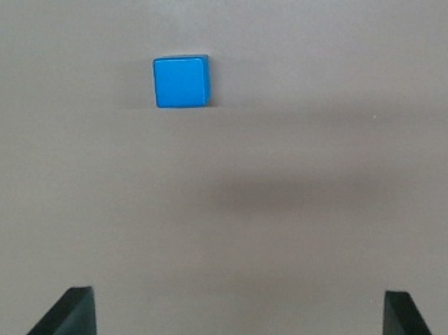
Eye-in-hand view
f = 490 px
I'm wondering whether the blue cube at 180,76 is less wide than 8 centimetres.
Yes

